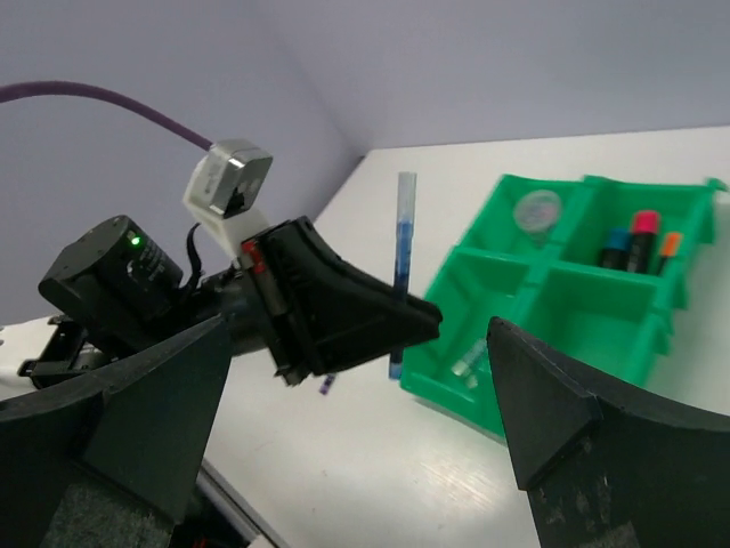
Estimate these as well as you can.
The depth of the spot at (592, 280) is 43.7 cm.
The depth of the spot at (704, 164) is 54.4 cm.
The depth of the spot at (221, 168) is 25.1 cm.
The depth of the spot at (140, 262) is 27.7 cm.
